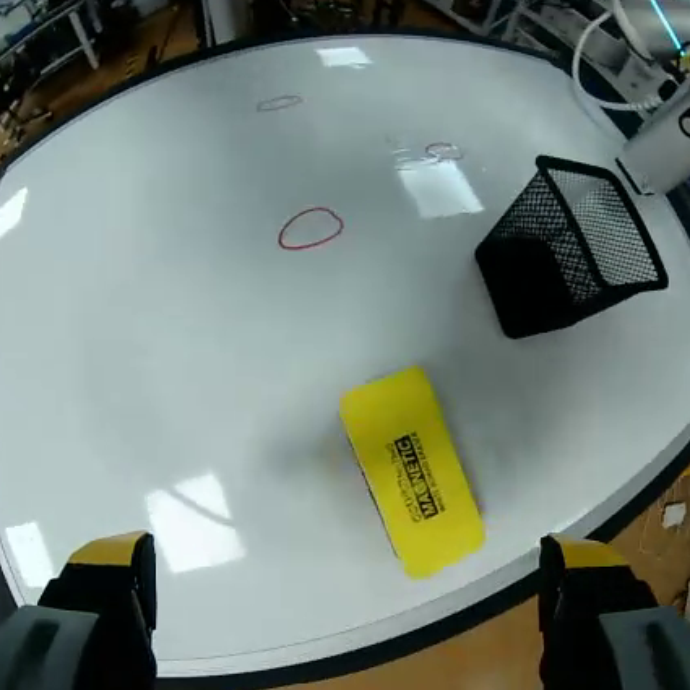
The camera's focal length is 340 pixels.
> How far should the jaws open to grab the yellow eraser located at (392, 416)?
0.049 m
